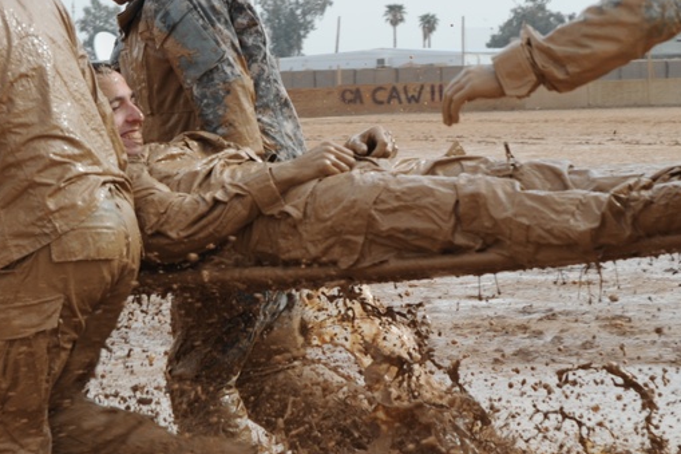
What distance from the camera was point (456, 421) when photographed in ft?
16.4

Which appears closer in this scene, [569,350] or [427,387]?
[427,387]

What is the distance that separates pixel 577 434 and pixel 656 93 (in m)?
26.8

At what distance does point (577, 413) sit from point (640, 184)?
2396 millimetres

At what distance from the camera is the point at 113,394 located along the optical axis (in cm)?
639

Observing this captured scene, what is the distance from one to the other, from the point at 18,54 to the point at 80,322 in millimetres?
761

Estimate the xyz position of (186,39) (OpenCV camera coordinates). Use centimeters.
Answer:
(-53, -64, 528)

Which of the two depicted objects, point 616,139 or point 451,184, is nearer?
point 451,184

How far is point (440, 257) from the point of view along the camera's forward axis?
4.31 meters

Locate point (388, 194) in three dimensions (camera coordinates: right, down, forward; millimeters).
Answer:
(138, -91, 4344)

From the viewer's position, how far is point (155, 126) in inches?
225

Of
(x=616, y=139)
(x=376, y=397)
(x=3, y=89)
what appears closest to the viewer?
(x=3, y=89)

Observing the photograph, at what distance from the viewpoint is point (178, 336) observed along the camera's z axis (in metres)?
5.49

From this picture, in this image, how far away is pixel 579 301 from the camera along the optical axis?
30.7 feet

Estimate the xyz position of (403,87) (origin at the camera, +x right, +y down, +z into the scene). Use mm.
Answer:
(1401, -3090, 33949)

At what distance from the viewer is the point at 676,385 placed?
7.15m

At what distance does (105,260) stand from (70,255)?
0.33ft

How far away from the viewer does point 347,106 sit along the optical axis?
33.3 meters

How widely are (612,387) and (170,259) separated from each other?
3109 millimetres

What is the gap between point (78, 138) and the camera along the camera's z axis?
427 centimetres

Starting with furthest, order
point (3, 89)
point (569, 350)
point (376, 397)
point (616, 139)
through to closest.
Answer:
point (616, 139), point (569, 350), point (376, 397), point (3, 89)

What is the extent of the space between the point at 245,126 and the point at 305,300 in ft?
2.90

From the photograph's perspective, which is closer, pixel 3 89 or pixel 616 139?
pixel 3 89
